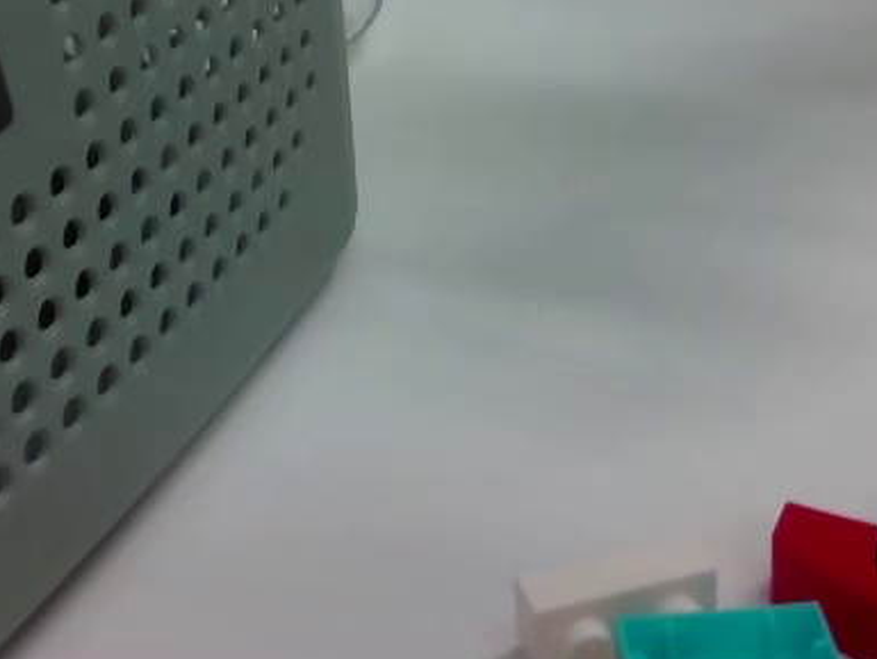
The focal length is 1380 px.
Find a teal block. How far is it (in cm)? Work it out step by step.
Location: (777, 646)
Opposite edges: (620, 645), (834, 645)
Span in pixels = 834 − 620 = 214 px
Actual span ≈ 3.2 cm
Depth = focal length × actual span ÷ span in pixels = 1380 × 3.2 ÷ 214 = 20.6 cm
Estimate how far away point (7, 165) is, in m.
0.227
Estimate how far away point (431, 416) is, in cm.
30.0
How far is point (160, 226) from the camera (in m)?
0.267
